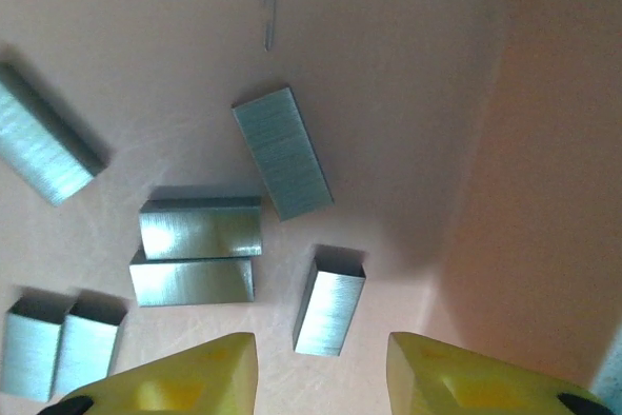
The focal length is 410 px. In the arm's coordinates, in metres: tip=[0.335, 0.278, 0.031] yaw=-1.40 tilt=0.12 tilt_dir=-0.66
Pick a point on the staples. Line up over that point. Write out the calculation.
Staples: pixel (283, 152)
Where the gripper would land: (317, 319)
Gap right in the image ~ -0.006 m
Gap up in the image ~ 0.045 m
Image right, in the arm's axes = (cos(yaw), sin(yaw)) = (cos(-1.40), sin(-1.40)) = (0.170, -0.985)
Image up, in the arm's axes = (-sin(yaw), cos(yaw)) = (0.985, 0.170)
Move = gap right * image right + gap up * image up = -0.006 * (0.170, -0.985) + 0.045 * (0.985, 0.170) = (0.043, 0.014) m
New position = tip + move = (0.335, 0.278) + (0.043, 0.014) = (0.378, 0.292) m
Length of the move = sqrt(0.043**2 + 0.014**2) = 0.045 m
Already lined up (within 0.02 m)? 0.045 >= 0.02, so no
